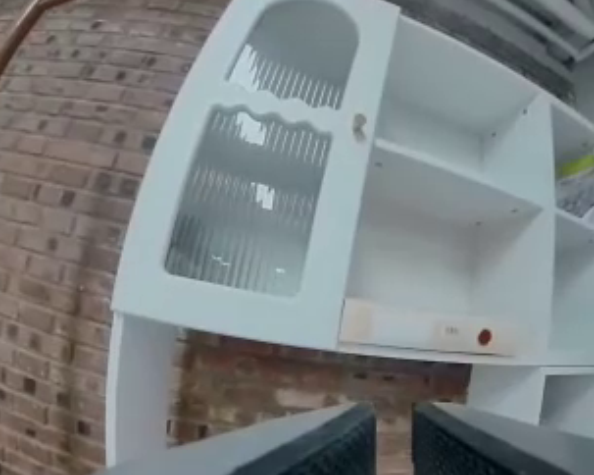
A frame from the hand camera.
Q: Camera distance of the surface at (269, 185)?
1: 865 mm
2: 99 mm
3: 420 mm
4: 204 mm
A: 3
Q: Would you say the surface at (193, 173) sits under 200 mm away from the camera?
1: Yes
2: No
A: 2
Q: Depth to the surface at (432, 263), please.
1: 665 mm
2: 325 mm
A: 1
